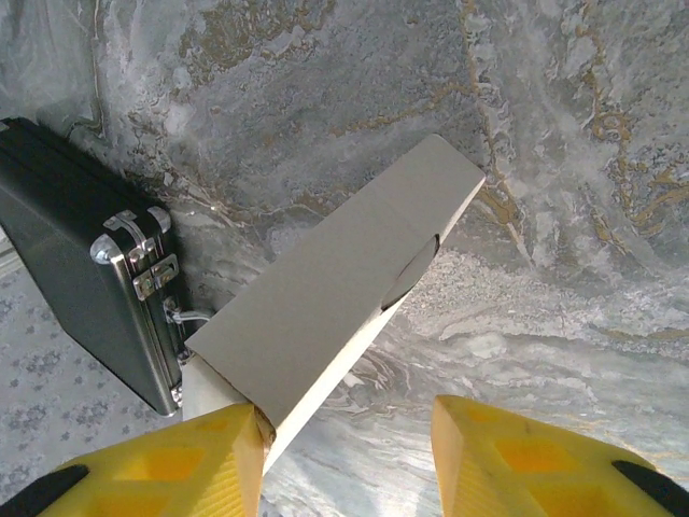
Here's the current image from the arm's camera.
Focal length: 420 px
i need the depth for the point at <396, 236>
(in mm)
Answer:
About 130 millimeters.
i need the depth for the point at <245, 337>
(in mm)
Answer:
About 99 millimeters.
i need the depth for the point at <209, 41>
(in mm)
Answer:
About 212 millimeters.
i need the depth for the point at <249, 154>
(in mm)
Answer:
About 244 millimeters.
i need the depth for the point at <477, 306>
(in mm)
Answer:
About 210 millimeters.
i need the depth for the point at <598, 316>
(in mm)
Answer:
About 175 millimeters.
